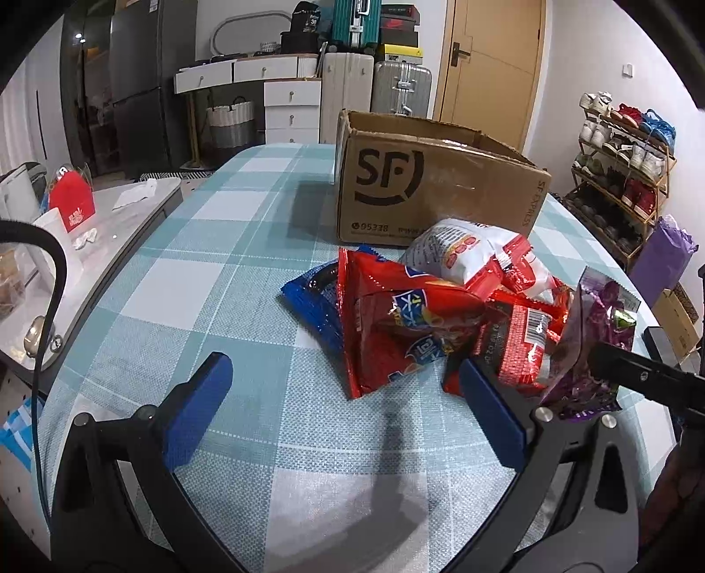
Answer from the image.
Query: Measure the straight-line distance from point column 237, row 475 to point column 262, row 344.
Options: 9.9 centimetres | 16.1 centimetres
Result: 9.9 centimetres
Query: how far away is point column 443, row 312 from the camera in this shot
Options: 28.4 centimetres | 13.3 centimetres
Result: 13.3 centimetres
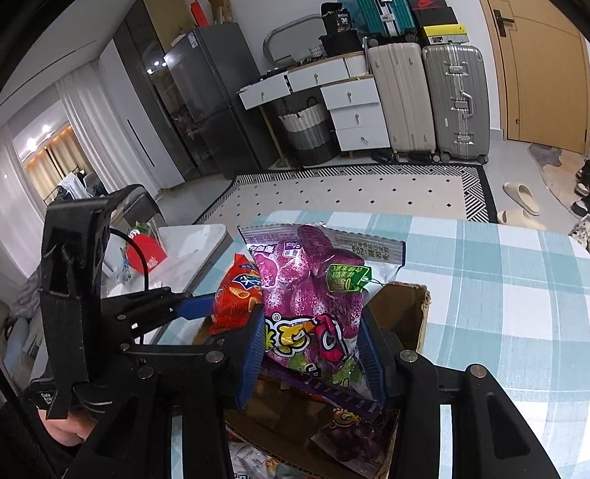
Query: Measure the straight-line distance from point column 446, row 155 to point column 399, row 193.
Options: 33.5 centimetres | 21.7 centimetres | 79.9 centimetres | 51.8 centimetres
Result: 51.8 centimetres
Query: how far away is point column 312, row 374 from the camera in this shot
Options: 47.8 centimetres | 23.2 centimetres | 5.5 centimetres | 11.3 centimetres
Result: 11.3 centimetres
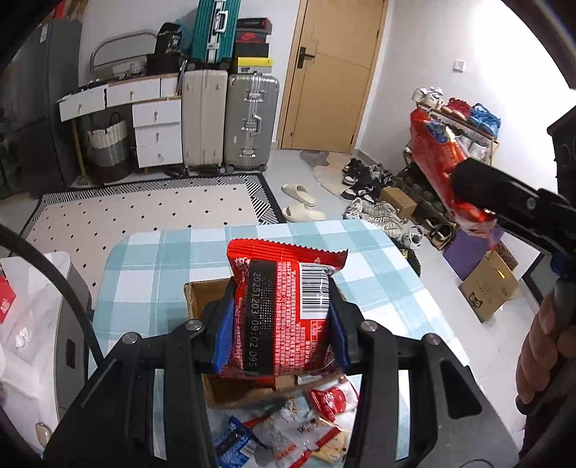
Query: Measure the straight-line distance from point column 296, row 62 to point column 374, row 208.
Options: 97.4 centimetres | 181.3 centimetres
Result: 181.3 centimetres
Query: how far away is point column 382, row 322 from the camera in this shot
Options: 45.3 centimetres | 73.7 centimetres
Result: 45.3 centimetres
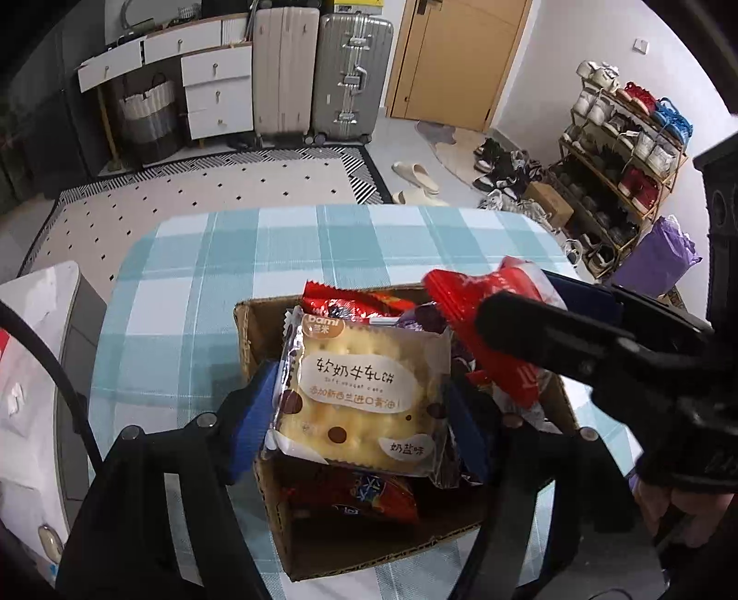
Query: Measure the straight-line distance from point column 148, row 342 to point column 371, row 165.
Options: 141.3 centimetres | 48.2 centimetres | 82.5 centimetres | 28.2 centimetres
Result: 141.3 centimetres
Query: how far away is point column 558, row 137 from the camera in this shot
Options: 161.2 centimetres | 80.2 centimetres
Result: 161.2 centimetres
